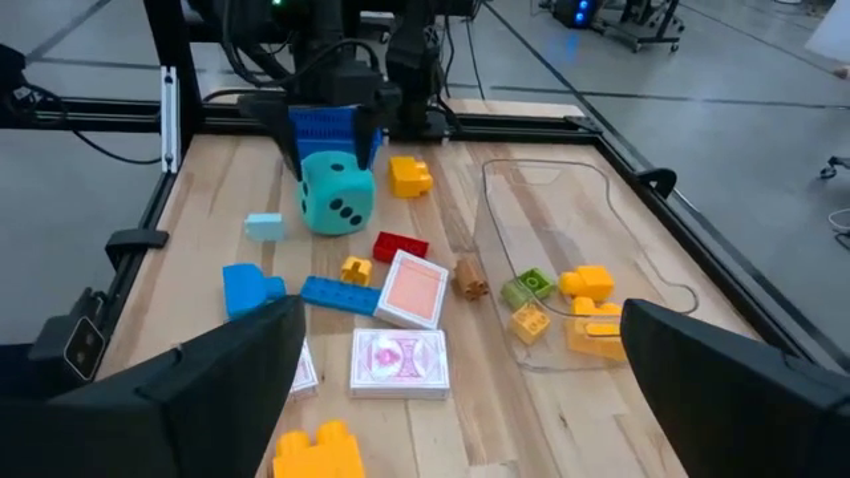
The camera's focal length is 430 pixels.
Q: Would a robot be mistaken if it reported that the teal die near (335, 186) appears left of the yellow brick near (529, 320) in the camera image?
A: no
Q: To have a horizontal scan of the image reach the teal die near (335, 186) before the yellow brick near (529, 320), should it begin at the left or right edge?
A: left
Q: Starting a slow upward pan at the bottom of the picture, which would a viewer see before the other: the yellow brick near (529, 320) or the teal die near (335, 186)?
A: the yellow brick
